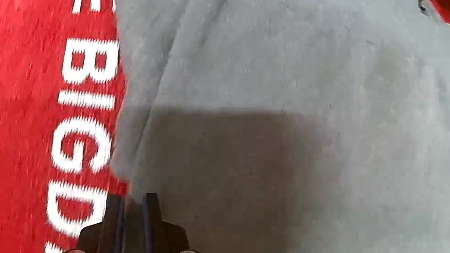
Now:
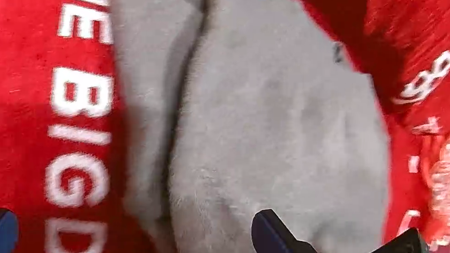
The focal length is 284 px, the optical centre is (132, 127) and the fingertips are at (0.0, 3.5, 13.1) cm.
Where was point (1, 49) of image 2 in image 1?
[21, 36]
